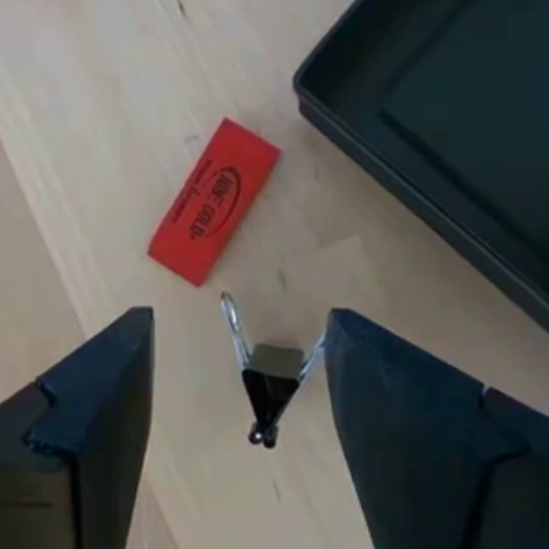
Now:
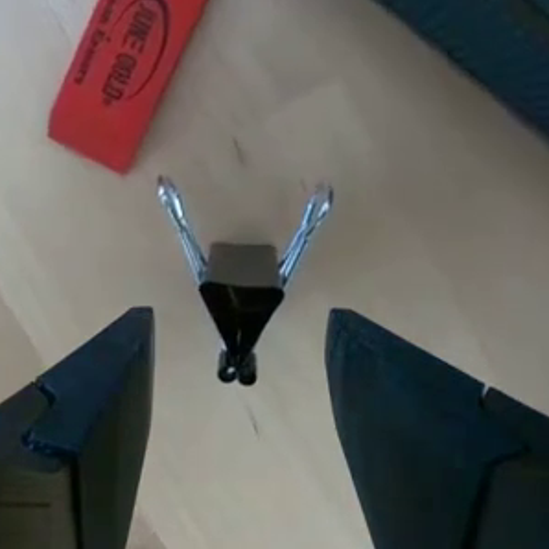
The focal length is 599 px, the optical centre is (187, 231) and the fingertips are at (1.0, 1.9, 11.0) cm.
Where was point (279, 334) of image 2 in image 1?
[301, 422]
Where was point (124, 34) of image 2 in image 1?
[209, 192]
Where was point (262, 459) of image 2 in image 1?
[281, 516]
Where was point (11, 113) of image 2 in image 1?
[124, 235]
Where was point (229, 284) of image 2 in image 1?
[263, 373]
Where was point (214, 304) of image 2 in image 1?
[252, 388]
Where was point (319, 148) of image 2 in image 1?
[341, 283]
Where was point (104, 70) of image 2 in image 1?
[192, 215]
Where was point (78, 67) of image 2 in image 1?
[175, 210]
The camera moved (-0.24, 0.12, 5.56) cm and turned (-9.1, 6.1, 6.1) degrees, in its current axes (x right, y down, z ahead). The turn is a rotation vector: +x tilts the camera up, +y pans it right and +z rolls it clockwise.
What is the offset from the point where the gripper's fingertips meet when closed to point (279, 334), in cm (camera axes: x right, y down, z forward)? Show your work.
In image 1: (301, 422)
Lens distortion: small
Without the rotation = (301, 422) rotated by (9.1, -6.1, -6.1) degrees = (247, 310)
Shift in x = 247 − 279 = -32 px
Pixels from centre = 247 − 187 = 60 px
Depth = (focal length × move right − pixels from centre × move ahead) / shift = (599 × (-0.24) − 60 × 5.56) / (-32) = (-143.76 − 333.6) / (-32) = -477.36 / (-32) = 14.9 cm
Right of the camera = (x − centre x) × depth / focal length = (279 − 187) × 14.9 / 599 = 2.3 cm
Down from the camera = (y − centre y) × depth / focal length = (334 − 231) × 14.9 / 599 = 2.6 cm
From the fingertips = (right, down, depth) − fingertips = (2.3, 2.6, 14.9) − (1.0, 1.9, 11.0) = (1.3, 0.7, 3.9) cm
Between the fingers? no
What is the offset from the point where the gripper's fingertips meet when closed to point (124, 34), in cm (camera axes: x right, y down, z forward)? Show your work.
In image 1: (209, 192)
Lens distortion: small
Without the rotation = (209, 192) rotated by (9.1, -6.1, -6.1) degrees = (135, 96)
Shift in y = 96 − 34 = 62 px
Pixels from centre = 96 − 231 = -135 px
Depth = (focal length × move down − pixels from centre × move ahead) / shift = (599 × 0.12 − (-135) × 5.56) / 62 = (71.88 − (-750.6)) / 62 = 822.48 / 62 = 13.3 cm
Right of the camera = (x − centre x) × depth / focal length = (124 − 187) × 13.3 / 599 = -1.4 cm
Down from the camera = (y − centre y) × depth / focal length = (34 − 231) × 13.3 / 599 = -4.4 cm
From the fingertips = (right, down, depth) − fingertips = (-1.4, -4.4, 13.3) − (1.0, 1.9, 11.0) = (-2.4, -6.3, 2.3) cm
Between the fingers? no
